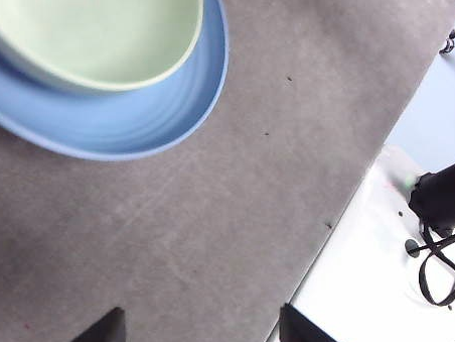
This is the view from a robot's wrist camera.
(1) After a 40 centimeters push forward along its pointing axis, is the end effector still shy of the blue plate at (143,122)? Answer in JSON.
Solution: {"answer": false}
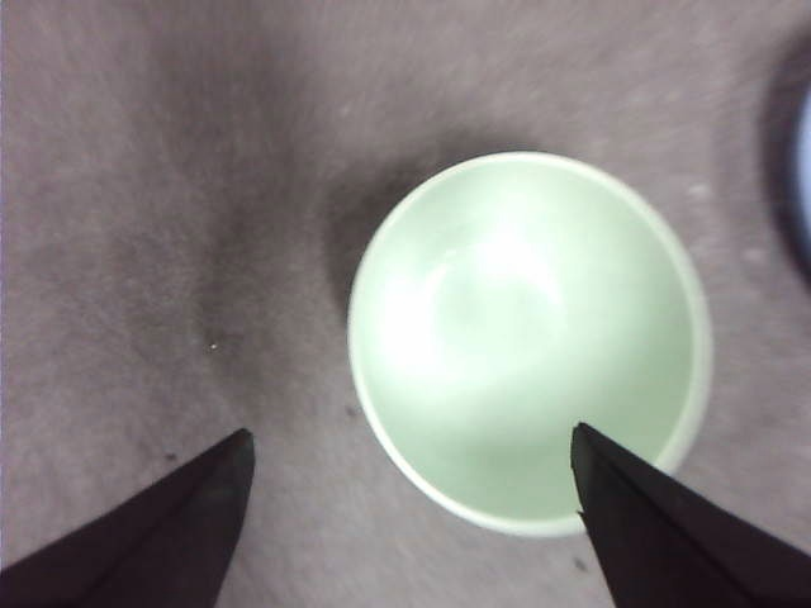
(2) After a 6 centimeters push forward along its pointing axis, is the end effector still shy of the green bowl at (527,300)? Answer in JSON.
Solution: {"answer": true}
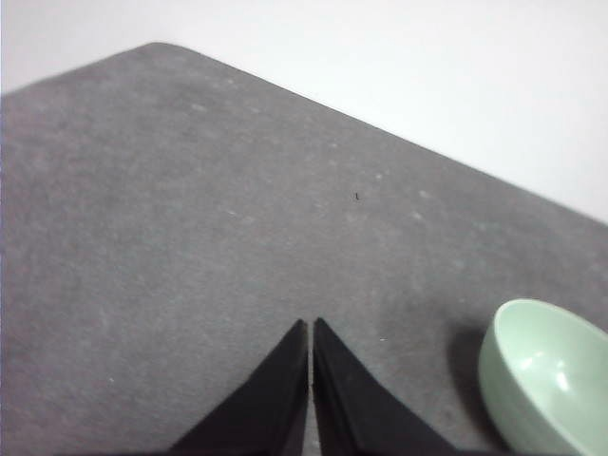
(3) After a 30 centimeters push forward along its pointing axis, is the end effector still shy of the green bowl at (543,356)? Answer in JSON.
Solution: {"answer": false}
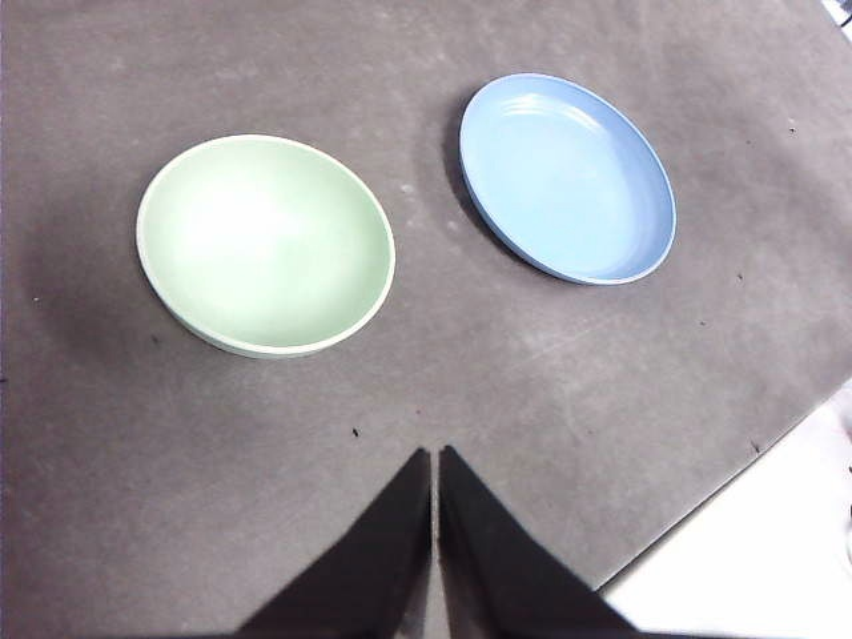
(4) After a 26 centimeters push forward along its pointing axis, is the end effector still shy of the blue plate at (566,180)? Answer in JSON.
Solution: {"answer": true}
